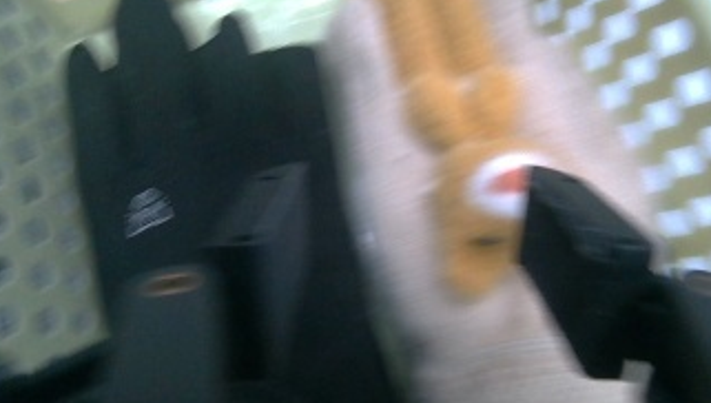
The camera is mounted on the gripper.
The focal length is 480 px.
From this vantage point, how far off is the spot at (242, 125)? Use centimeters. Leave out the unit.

16.4

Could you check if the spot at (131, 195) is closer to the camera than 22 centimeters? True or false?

True.

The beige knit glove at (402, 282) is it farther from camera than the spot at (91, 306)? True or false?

False.

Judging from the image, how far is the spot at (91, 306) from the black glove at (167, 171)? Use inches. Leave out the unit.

2.3

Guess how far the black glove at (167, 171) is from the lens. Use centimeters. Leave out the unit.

16.2

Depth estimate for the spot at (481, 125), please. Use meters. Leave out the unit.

0.145

